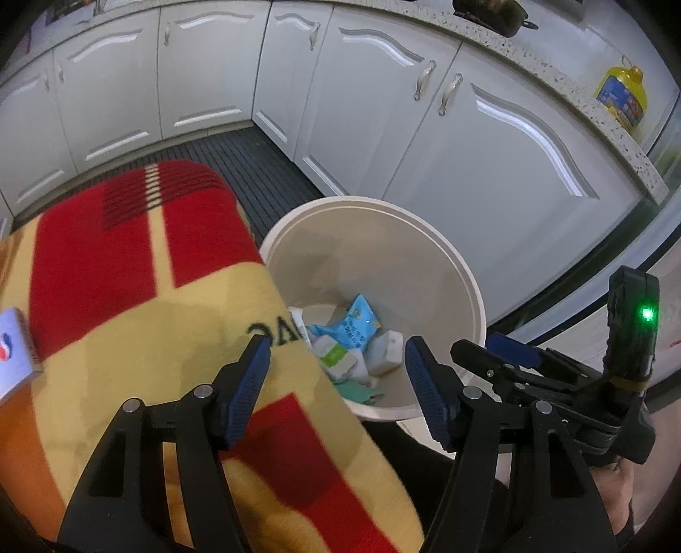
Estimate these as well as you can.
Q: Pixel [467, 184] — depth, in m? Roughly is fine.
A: 0.48 metres
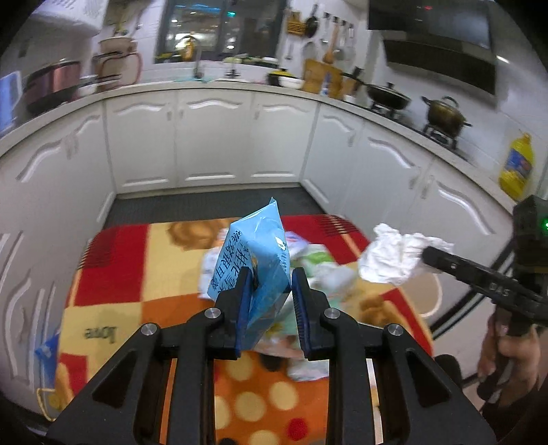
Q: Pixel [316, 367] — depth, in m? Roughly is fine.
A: 0.20 metres
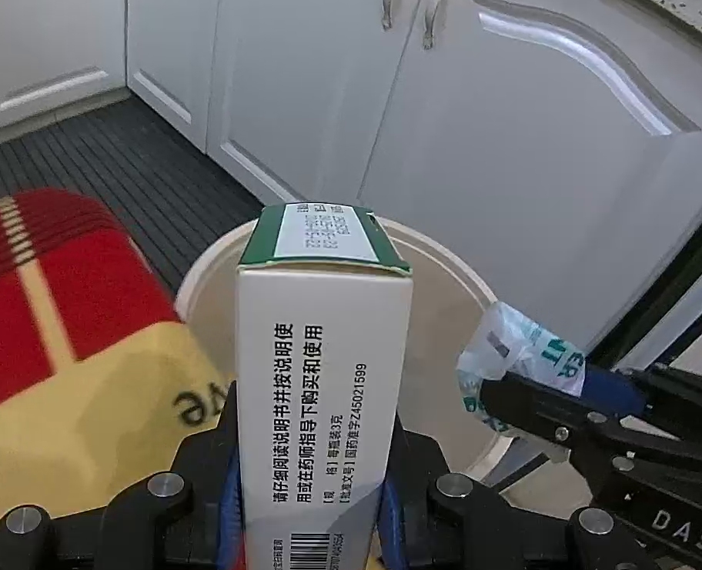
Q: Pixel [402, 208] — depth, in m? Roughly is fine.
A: 0.74 metres
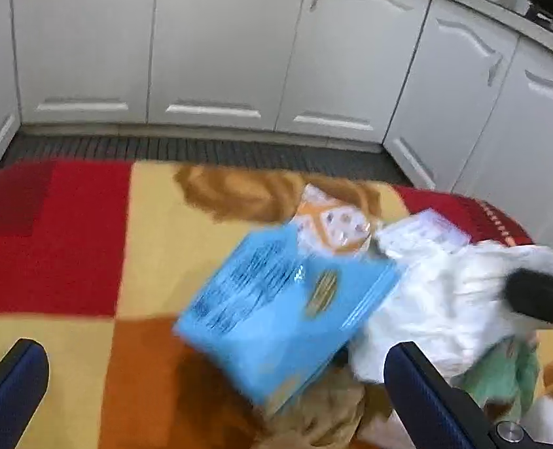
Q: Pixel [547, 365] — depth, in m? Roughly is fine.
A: 0.27 metres
